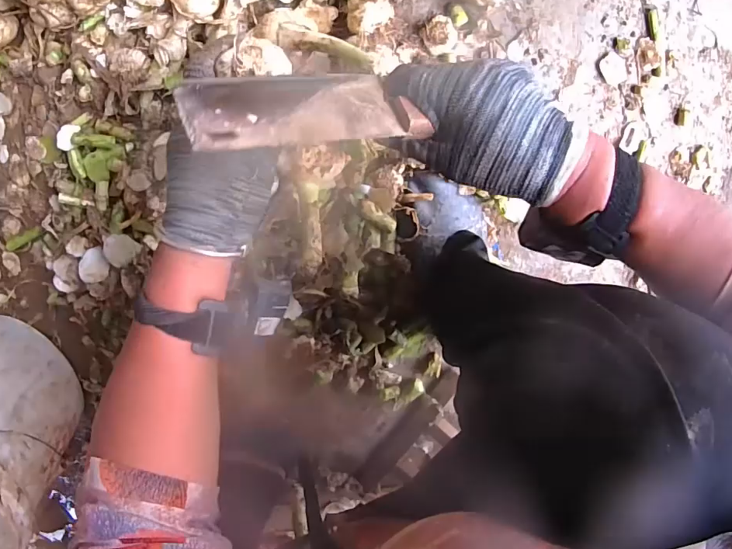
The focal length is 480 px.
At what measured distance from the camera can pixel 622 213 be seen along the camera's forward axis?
269mm

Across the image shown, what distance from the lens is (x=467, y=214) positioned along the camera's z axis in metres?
0.498

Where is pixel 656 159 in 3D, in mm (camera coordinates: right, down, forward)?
(389, -143, 535)

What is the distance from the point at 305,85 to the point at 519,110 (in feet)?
0.432

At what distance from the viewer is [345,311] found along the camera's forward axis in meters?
0.545

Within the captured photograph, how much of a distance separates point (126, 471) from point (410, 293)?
36.3 cm

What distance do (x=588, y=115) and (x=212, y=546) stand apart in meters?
0.560

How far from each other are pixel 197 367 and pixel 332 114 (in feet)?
0.572

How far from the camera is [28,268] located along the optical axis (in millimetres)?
508

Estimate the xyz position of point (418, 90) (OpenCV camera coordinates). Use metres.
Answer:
(0.034, -0.111, 0.276)

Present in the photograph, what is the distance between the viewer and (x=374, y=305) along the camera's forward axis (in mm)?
553

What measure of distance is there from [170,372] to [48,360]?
41.4cm

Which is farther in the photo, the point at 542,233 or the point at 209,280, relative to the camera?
the point at 542,233

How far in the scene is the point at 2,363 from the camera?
461mm

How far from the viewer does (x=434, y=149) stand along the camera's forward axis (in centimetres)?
29.5

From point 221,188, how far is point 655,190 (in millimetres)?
275

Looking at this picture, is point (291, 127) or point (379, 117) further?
point (379, 117)

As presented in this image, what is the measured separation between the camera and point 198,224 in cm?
26.7

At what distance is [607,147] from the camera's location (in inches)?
10.85

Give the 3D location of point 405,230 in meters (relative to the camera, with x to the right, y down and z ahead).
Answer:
(0.041, -0.045, 0.493)
